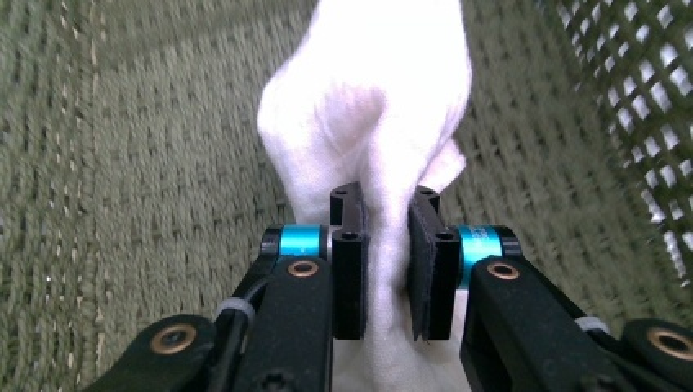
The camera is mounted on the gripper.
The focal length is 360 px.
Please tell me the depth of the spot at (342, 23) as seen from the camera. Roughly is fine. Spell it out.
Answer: one hundred seventeen millimetres
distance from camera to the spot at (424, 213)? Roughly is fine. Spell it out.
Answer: ninety-one millimetres
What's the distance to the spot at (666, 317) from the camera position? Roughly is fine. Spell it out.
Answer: one hundred thirty-five millimetres
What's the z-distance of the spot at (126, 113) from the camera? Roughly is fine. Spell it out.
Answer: one hundred eighty-nine millimetres
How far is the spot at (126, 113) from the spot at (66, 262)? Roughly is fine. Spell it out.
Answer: eighty-one millimetres
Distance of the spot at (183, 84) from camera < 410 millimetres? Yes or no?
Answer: yes
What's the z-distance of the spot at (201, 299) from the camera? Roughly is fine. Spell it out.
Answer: one hundred fifty-seven millimetres
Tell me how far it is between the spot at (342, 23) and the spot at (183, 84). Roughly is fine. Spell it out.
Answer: one hundred seven millimetres
